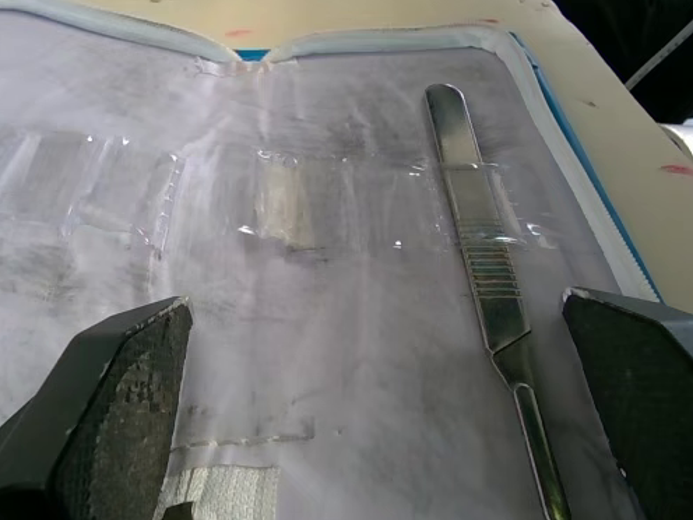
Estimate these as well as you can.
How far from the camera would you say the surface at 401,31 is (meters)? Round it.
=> ~0.18 meters
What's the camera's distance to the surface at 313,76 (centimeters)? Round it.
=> ~16 centimeters
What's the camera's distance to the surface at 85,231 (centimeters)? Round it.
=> ~11 centimeters
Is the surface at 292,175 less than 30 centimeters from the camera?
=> Yes
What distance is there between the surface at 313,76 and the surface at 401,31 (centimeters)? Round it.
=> ~4 centimeters
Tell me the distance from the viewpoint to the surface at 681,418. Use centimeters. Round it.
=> ~7 centimeters
